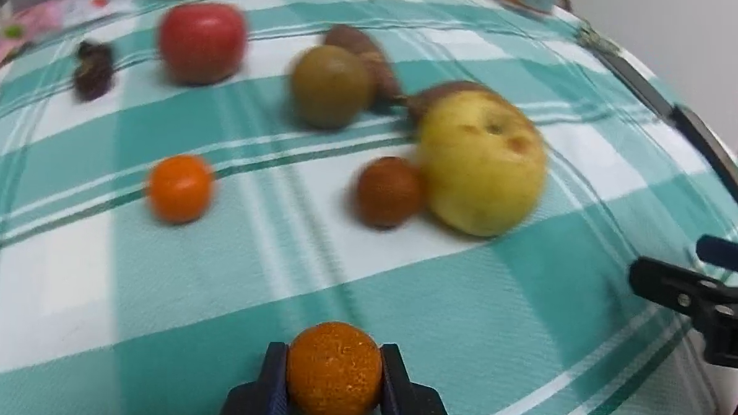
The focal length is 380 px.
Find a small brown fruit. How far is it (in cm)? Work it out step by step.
Pixel: (389, 186)
Edge pixels: (384, 157), (394, 227)
Span in the image = sqrt((394 - 384)^2 + (227 - 157)^2) = 71 px
True span: about 3.0 cm
Depth = focal length * true span / span in the image = 380 * 3.0 / 71 = 16.1 cm
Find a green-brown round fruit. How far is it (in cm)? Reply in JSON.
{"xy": [330, 79], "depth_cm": 18.5}
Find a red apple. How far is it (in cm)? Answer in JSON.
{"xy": [203, 38], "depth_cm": 20.8}
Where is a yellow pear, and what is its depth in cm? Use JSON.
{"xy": [481, 155], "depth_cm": 14.1}
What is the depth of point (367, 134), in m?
0.212
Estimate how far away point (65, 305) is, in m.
0.139
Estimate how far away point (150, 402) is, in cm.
11.9
